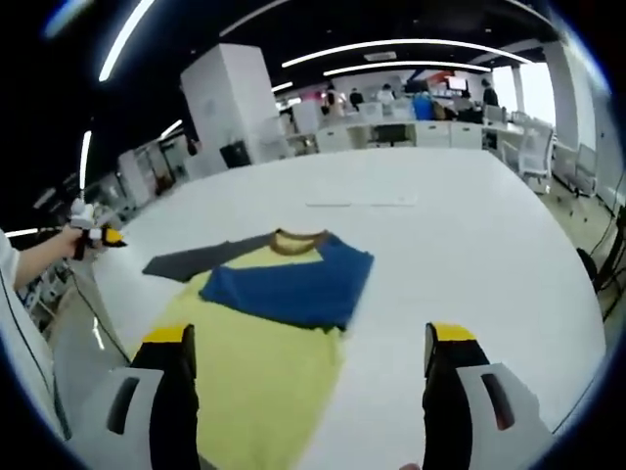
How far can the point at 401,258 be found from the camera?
0.326 m

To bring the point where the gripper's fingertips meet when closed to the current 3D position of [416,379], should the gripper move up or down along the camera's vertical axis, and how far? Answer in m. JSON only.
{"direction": "down", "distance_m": 0.103}

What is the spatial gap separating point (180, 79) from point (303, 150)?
2.696m

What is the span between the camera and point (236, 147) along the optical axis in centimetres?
254.0

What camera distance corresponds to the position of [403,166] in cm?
67.4

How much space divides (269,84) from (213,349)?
3847 mm

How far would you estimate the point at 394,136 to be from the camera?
2812 mm

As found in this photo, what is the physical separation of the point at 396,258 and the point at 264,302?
0.758 feet

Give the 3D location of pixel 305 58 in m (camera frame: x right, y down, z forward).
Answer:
(-0.089, -4.379, 3.744)

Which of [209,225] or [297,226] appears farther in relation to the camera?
[209,225]

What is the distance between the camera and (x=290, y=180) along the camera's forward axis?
81.2 centimetres

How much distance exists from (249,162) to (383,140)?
2.099 meters

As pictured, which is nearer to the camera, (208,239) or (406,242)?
(406,242)

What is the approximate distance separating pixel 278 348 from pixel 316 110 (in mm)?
2600

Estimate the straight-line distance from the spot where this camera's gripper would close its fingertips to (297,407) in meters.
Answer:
0.143

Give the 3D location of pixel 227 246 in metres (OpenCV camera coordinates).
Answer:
(-0.208, 0.027, 0.501)

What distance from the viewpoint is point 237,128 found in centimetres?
258.4

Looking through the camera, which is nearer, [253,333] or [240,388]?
[240,388]

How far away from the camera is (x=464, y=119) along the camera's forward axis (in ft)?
5.119

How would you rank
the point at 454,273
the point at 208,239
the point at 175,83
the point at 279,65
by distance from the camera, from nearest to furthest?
the point at 454,273 → the point at 208,239 → the point at 175,83 → the point at 279,65

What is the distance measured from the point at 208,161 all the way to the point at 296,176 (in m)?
2.997

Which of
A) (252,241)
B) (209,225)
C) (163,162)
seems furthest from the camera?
(163,162)

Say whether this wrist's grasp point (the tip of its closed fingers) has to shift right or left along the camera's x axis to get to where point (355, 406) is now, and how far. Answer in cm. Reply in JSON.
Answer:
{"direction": "right", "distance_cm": 3.8}

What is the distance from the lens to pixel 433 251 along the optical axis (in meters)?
0.317

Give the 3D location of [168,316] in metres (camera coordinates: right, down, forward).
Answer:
(-0.287, 0.166, 0.330)

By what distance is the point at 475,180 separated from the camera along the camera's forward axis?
1.574 ft

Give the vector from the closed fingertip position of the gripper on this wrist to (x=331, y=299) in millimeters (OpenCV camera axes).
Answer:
(20, 36, 161)
